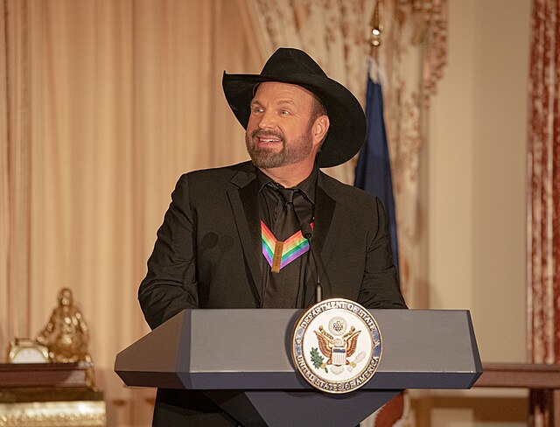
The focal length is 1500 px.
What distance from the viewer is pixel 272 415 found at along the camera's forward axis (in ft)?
9.25

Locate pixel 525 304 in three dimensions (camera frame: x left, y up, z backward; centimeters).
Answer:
(-140, -52, -859)

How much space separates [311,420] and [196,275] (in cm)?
92

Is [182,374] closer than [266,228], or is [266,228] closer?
[182,374]

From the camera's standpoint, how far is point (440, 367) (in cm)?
278

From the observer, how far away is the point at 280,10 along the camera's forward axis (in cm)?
876

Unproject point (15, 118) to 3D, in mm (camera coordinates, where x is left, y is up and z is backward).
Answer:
(1470, 527, -8355)

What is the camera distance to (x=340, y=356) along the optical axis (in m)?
2.70

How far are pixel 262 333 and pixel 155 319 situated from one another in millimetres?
653

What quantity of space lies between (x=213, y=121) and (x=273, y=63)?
4721mm

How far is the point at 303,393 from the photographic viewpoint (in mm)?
2816

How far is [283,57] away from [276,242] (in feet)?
1.88

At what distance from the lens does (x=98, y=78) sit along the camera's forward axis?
28.2 feet

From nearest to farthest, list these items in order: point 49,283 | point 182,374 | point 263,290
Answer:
1. point 182,374
2. point 263,290
3. point 49,283

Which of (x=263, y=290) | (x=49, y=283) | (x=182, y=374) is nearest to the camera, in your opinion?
(x=182, y=374)

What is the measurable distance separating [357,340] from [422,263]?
6.12 meters

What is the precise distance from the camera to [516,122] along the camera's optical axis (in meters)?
8.77

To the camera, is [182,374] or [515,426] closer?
[182,374]

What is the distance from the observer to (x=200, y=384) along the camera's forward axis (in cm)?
262

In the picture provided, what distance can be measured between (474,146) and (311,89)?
488 cm

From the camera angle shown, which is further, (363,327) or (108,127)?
(108,127)

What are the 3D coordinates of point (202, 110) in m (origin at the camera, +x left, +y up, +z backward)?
(0.45, 0.59, -8.70)

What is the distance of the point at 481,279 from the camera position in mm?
8727
